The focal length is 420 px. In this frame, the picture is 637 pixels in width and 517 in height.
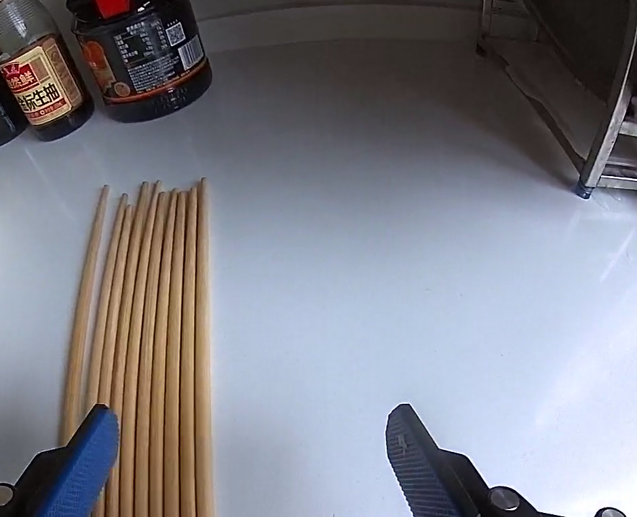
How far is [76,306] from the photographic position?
0.210m

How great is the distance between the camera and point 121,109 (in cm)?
31.5

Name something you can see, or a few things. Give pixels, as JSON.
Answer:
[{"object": "metal rack", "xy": [589, 74]}]

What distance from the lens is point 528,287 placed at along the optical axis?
0.202m

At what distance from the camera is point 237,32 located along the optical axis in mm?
388

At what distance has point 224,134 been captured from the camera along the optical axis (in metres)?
0.299

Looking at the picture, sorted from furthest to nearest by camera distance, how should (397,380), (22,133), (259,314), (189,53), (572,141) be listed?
(22,133) > (189,53) > (572,141) > (259,314) > (397,380)

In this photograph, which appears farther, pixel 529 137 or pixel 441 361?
pixel 529 137

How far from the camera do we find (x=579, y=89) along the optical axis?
0.957ft

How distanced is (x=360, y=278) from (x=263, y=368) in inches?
2.62

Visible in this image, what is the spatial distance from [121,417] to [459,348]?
0.523 feet

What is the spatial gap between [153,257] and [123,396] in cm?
8.3

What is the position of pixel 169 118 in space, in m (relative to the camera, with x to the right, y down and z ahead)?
(-0.121, -0.122, 0.324)

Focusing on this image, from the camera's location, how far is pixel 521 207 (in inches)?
9.38

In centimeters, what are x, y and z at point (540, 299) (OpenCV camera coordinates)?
(11.8, 1.8, 19.8)

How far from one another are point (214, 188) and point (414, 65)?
0.756ft

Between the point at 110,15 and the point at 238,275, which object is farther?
the point at 110,15

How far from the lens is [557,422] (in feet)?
0.517
